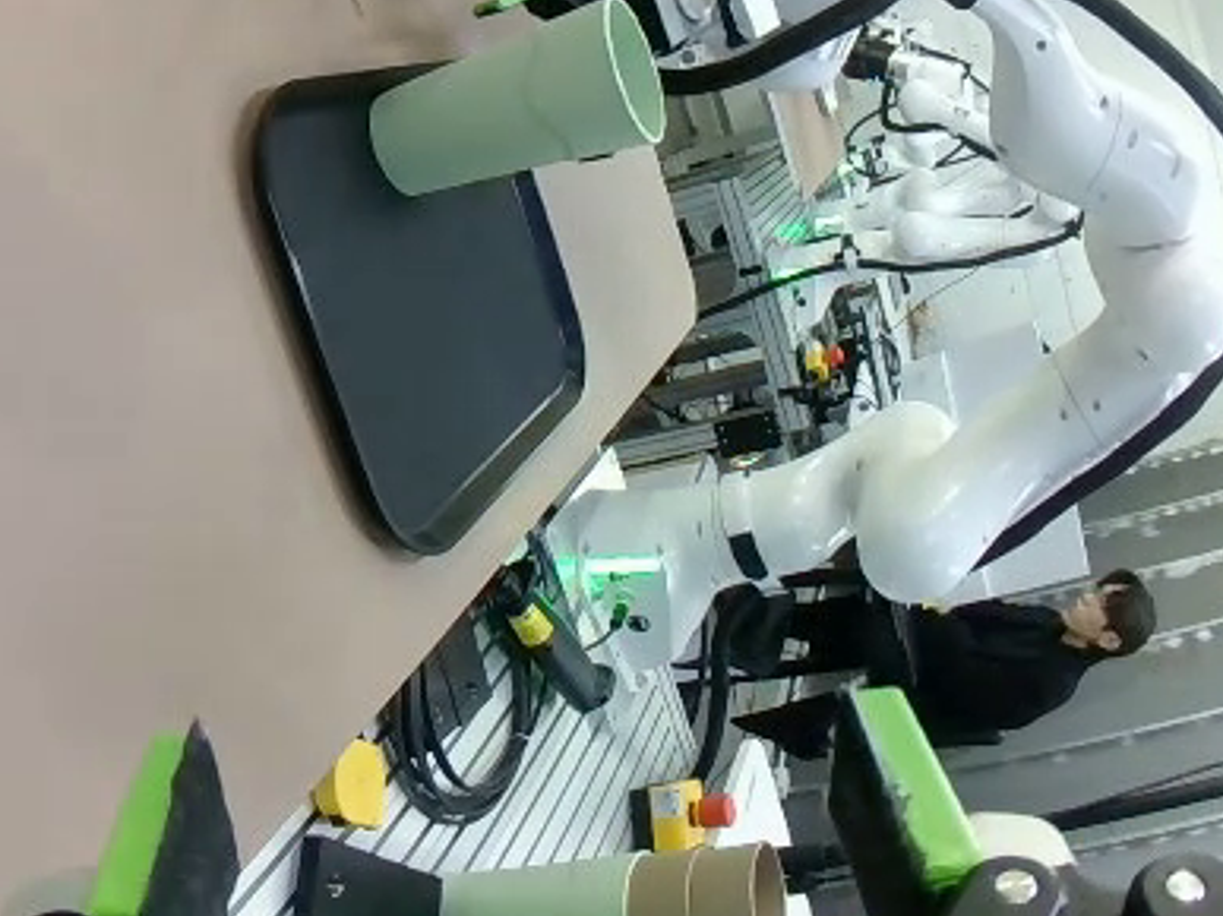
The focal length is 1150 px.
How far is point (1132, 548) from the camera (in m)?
5.03
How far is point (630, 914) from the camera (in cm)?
71.1
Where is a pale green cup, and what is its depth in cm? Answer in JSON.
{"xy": [570, 90], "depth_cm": 59.7}
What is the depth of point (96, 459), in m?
0.41
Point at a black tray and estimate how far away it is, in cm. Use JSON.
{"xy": [437, 320], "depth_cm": 68.6}
